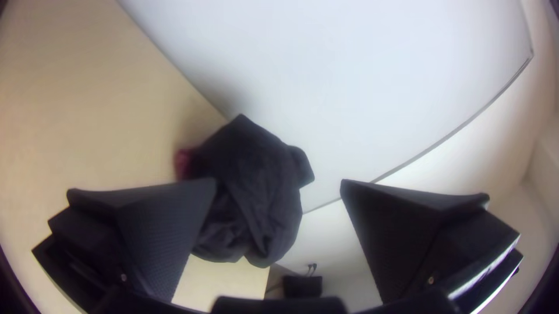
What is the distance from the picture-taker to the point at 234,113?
615 mm

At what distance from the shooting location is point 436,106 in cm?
48.5

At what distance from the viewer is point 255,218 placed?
0.261 m

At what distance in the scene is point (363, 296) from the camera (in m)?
0.875

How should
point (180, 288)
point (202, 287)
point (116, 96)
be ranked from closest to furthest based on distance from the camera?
point (180, 288) < point (202, 287) < point (116, 96)

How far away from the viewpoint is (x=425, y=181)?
0.644 metres

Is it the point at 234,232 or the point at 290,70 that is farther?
the point at 290,70

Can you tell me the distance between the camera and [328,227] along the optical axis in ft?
2.805

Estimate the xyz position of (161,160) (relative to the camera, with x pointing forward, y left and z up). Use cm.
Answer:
(28.6, 19.6, -4.5)

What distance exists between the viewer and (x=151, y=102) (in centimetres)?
32.4

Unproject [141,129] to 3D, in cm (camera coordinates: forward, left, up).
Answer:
(28.1, 23.5, 0.6)

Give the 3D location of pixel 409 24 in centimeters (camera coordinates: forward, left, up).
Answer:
(38.4, -33.9, 28.7)

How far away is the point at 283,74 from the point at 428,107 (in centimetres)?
46.1

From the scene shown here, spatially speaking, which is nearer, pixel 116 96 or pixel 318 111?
pixel 116 96

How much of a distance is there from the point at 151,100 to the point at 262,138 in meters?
0.231

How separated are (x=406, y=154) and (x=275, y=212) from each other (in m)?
0.545

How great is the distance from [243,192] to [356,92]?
413mm

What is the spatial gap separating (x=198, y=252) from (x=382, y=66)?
574 mm

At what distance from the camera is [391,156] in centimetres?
60.9

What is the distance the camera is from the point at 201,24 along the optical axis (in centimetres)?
47.2

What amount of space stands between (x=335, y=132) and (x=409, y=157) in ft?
0.988

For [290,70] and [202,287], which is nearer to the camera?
[202,287]

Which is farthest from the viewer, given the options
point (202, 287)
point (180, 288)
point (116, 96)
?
point (116, 96)
